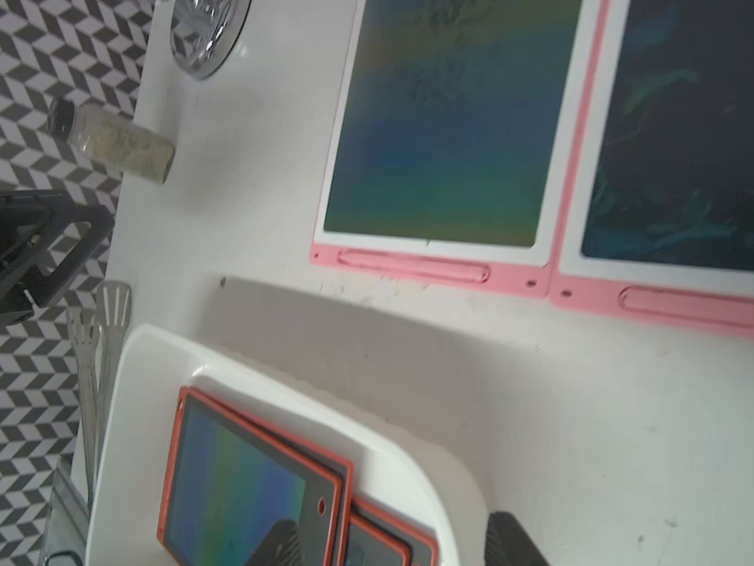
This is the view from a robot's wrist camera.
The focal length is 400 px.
Is the tablet @ [238, 481] less than 38 cm away from the gripper tips or not? Yes.
